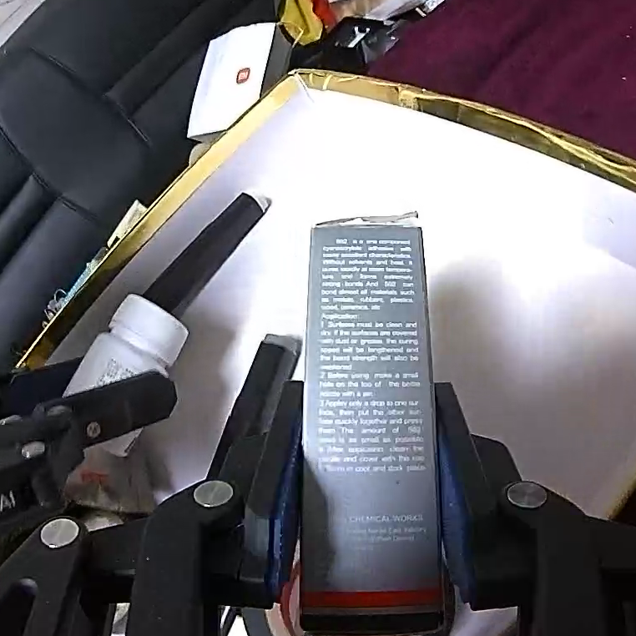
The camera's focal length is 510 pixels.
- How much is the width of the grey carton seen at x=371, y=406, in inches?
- 1.1 inches
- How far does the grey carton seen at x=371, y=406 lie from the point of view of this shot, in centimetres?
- 10.0 centimetres
